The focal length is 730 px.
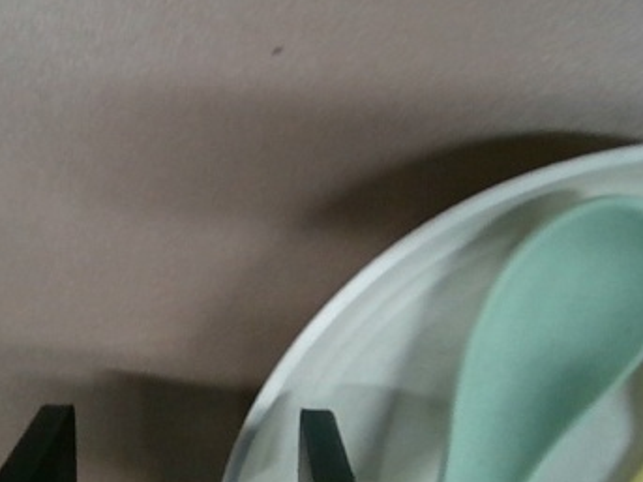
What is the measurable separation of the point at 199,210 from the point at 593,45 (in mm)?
96

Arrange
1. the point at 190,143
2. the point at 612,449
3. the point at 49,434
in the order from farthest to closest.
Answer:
the point at 612,449 → the point at 190,143 → the point at 49,434

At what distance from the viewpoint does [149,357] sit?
17.3 centimetres

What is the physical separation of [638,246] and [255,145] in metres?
0.09

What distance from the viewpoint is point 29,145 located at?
16.0 centimetres

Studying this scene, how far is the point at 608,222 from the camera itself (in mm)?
163

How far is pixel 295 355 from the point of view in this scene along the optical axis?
15.8cm

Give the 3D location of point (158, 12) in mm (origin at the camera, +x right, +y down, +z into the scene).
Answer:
(-36, -51, 156)

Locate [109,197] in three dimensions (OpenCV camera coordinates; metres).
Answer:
(-0.049, -0.010, 0.164)

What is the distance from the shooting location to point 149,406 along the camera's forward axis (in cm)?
17.6

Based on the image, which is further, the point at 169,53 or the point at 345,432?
the point at 345,432

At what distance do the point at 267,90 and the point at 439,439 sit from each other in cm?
9.5

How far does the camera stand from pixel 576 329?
17.0cm

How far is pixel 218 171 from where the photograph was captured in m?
0.17

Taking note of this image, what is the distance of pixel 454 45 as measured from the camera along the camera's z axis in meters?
0.17

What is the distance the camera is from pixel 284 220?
0.17 m

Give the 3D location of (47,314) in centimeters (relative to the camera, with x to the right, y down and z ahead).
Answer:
(-6.6, 1.8, 16.8)

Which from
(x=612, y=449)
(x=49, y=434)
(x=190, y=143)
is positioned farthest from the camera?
(x=612, y=449)

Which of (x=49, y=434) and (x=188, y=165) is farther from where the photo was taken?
(x=188, y=165)

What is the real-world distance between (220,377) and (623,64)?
118 millimetres

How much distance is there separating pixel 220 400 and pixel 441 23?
0.10 metres
